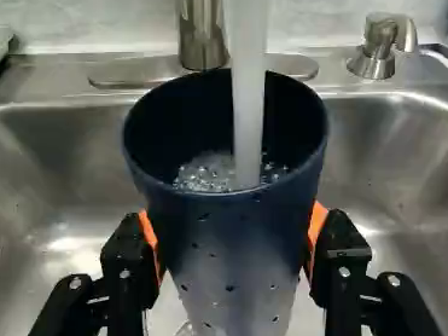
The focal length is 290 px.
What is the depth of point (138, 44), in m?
0.380
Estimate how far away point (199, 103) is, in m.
0.127
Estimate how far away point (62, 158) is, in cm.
33.7
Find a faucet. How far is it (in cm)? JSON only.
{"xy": [388, 29], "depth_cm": 29.3}
